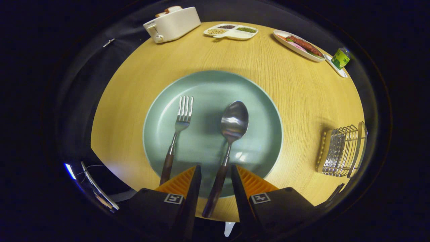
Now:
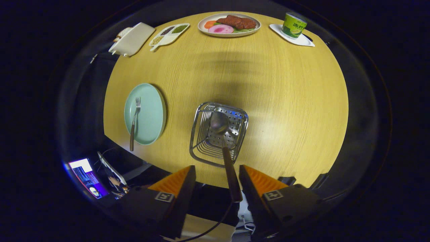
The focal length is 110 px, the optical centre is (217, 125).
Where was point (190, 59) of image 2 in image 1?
[286, 67]
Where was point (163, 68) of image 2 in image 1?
[247, 62]
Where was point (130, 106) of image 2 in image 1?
[163, 109]
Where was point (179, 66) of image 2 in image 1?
[275, 68]
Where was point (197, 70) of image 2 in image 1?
[300, 82]
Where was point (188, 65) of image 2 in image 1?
[288, 72]
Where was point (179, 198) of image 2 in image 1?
on the gripper
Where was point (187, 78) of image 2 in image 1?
[293, 87]
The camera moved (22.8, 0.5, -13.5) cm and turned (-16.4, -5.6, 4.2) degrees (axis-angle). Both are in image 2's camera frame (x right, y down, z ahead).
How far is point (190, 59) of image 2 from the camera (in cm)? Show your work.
In image 1: (286, 67)
Lens distortion: too large to triangulate
Depth ≈ 24.5 cm
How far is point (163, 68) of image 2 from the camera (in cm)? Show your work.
In image 1: (247, 62)
Lens distortion: too large to triangulate
Depth ≈ 26.5 cm
